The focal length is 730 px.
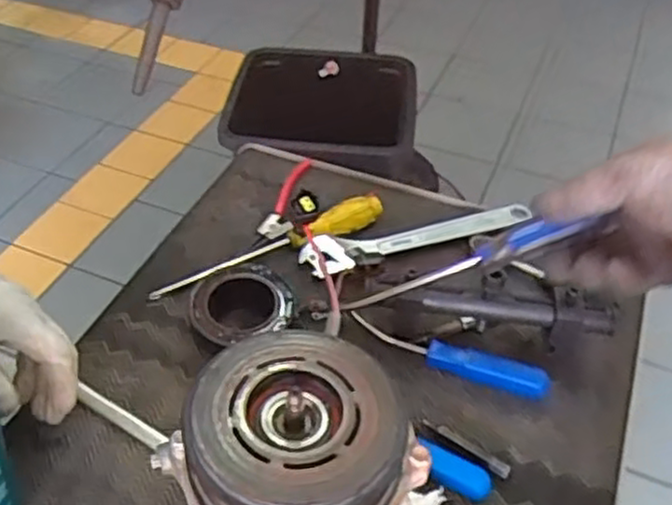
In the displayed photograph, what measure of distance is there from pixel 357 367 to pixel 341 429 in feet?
0.131

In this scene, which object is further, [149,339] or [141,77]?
[149,339]

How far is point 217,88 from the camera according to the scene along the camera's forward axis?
8.104 feet

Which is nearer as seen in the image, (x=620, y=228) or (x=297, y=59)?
(x=620, y=228)

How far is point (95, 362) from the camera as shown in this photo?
2.050ft

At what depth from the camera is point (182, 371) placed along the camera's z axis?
0.626 meters

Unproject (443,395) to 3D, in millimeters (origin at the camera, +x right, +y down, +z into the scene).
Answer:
(88, 118, 619)

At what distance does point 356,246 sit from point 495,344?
16.5cm

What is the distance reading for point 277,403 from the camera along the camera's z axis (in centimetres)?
38.2

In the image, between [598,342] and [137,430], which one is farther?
[598,342]

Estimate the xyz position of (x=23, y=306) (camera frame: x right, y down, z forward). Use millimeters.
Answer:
(-227, 39, 516)

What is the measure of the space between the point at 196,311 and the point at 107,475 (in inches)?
6.03

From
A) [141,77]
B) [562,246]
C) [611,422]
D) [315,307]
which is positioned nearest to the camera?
[141,77]

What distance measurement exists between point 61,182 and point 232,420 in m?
1.888

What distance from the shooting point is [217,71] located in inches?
100.12

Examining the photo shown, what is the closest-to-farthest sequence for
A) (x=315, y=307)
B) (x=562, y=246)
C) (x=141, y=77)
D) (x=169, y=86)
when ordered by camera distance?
(x=141, y=77) → (x=562, y=246) → (x=315, y=307) → (x=169, y=86)

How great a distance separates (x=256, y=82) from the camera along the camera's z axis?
1.655 m

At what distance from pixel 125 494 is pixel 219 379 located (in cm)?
21.7

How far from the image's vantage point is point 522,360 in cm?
64.2

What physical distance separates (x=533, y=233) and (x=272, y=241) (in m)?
0.285

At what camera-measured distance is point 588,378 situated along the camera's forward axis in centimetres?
63.3

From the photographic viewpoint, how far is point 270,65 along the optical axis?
164.1 cm

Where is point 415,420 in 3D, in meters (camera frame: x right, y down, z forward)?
(0.063, 0.135, 0.599)
